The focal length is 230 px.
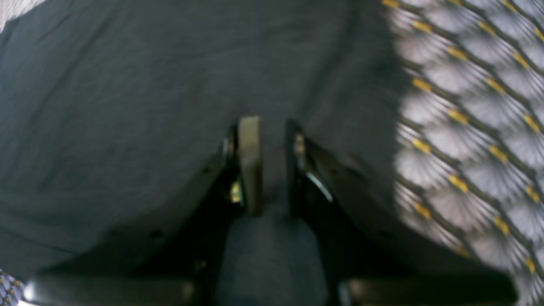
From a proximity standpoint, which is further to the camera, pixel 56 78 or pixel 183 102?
pixel 56 78

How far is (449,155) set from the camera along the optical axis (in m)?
0.150

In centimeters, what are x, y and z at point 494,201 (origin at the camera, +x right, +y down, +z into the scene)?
(13.5, 2.9, 13.9)

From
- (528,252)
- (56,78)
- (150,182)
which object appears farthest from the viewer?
(56,78)

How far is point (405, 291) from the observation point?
3.9 cm

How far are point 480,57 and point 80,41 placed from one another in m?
0.389

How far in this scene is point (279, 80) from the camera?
0.192 meters

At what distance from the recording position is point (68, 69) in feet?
0.886

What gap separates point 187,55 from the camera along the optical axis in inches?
8.75

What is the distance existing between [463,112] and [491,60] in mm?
39

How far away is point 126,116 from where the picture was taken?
0.235m

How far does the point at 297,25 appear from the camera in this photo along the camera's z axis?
19.4 centimetres

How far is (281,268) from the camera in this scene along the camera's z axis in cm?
16.8

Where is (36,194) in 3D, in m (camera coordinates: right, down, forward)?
(-0.263, 0.045, 0.256)

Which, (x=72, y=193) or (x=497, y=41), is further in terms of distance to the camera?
(x=72, y=193)

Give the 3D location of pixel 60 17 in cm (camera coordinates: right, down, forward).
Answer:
(-27.0, -17.4, 29.1)

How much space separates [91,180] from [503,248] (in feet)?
1.111

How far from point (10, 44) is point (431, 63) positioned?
0.509 metres

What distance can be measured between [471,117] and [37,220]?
0.409 m

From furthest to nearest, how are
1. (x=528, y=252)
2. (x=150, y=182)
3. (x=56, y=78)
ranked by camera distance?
(x=56, y=78), (x=150, y=182), (x=528, y=252)

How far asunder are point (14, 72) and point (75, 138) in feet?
0.549

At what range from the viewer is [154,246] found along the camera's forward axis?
5.3 centimetres

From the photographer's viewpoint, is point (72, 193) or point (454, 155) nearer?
point (454, 155)
